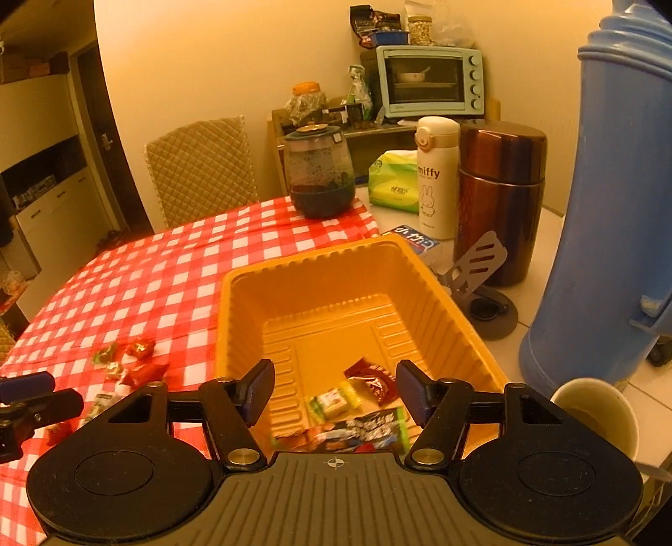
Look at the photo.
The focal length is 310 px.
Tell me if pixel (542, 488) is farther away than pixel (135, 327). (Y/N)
N
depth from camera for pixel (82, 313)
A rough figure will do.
45 centimetres
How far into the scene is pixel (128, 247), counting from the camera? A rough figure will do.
64 centimetres
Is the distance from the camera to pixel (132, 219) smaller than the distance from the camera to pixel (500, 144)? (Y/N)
N
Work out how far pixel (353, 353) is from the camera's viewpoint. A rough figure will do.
32 centimetres
